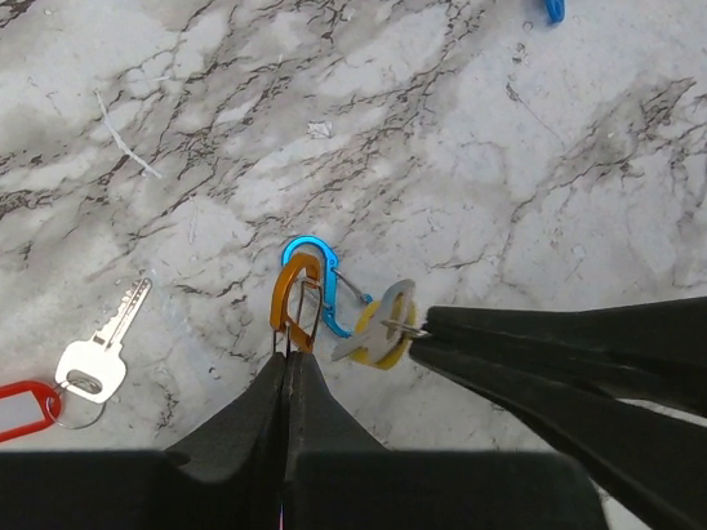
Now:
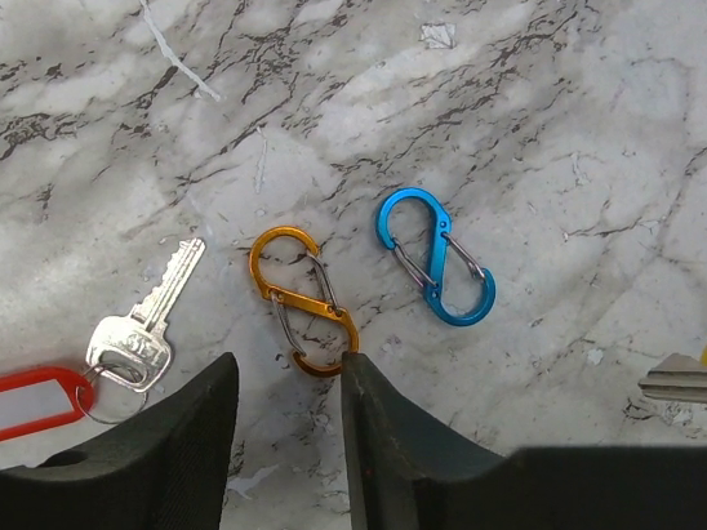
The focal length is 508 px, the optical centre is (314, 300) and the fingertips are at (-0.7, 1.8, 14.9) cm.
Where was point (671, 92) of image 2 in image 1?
[493, 164]
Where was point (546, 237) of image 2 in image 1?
[414, 270]
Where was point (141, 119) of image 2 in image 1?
[101, 192]
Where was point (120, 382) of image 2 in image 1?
[83, 395]
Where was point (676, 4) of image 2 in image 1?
[487, 106]
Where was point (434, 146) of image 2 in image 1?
[322, 206]
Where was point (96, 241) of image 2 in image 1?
[65, 284]
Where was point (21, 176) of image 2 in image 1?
[8, 235]
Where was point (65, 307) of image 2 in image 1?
[39, 335]
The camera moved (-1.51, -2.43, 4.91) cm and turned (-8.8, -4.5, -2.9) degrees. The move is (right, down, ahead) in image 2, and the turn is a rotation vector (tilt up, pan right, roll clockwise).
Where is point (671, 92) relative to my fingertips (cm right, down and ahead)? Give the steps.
Same point in image 1: (493, 164)
Lens distortion: small
Corrected for the turn = (493, 164) rotated by (8.8, 4.5, 2.9) degrees = (560, 81)
Shift in x = 560 - 671 = -111 px
Pixels from centre = 560 - 314 = 246 px
Depth = (focal length * move right - pixels from centre * move ahead) / shift = (508 * (-1.51) - 246 * 4.91) / (-111) = (-767.08 - 1207.86) / (-111) = -1974.94 / (-111) = 17.8 cm
Right of the camera ≈ 12.7 cm
Down from the camera ≈ -7.4 cm
Offset = (right, down, depth) - fingertips = (12.7, -7.4, 17.8) - (-0.7, 1.8, 14.9) = (13.4, -9.2, 2.9) cm
Is that point where the fingertips would close? no
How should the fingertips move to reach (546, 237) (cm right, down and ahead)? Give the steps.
Same point in image 1: (414, 270)
Lens distortion: small
Corrected for the turn = (414, 270) rotated by (8.8, 4.5, 2.9) degrees = (462, 195)
Shift in x = 462 - 546 = -84 px
Pixels from centre = 462 - 314 = 148 px
Depth = (focal length * move right - pixels from centre * move ahead) / shift = (508 * (-1.51) - 148 * 4.91) / (-84) = (-767.08 - 726.68) / (-84) = -1493.76 / (-84) = 17.8 cm
Right of the camera = (x - centre x) * depth / focal length = (546 - 314) * 17.8 / 508 = 8.1 cm
Down from the camera = (y - centre y) * depth / focal length = (237 - 300) * 17.8 / 508 = -2.2 cm
Offset = (right, down, depth) - fingertips = (8.1, -2.2, 17.8) - (-0.7, 1.8, 14.9) = (8.8, -4.0, 2.9) cm
Is that point where the fingertips would close? no
